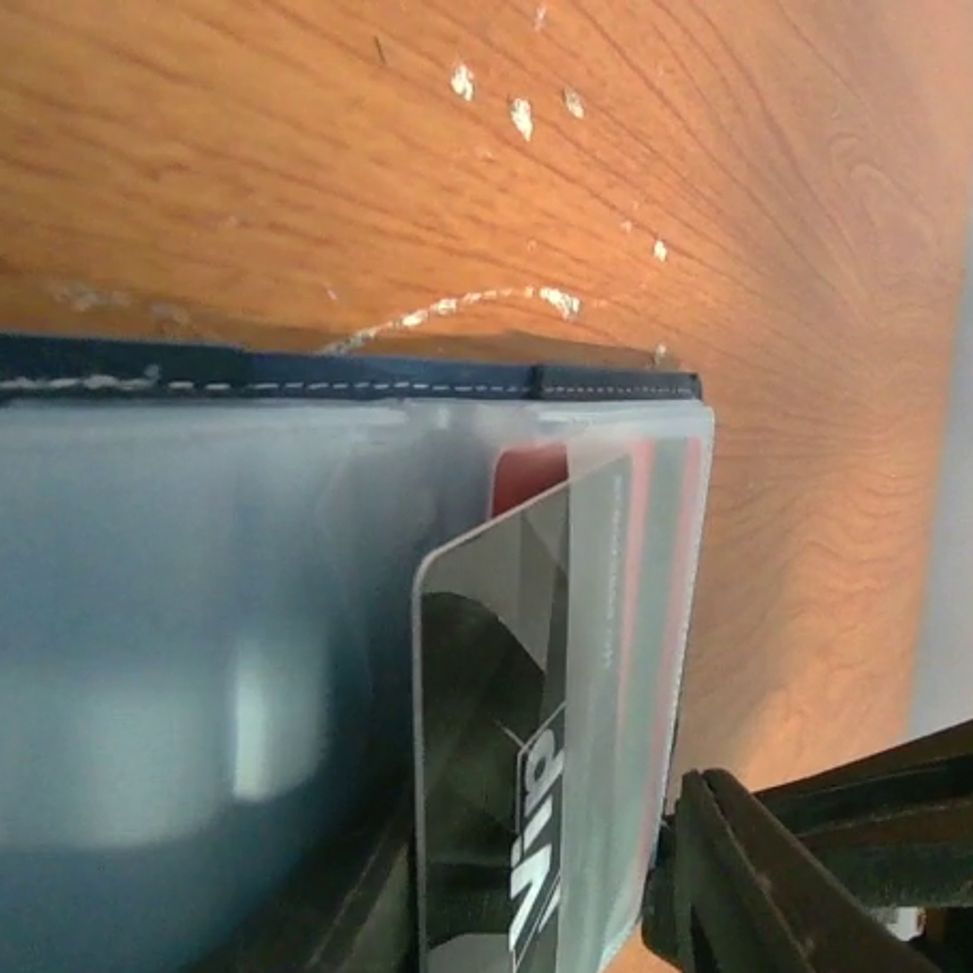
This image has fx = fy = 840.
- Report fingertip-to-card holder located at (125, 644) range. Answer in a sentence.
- Measured from the fingertips, the card holder located at (125, 644) is 5 cm away.
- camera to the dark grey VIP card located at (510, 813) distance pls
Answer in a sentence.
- From where the picture was taken, the dark grey VIP card located at (510, 813) is about 10 cm away.
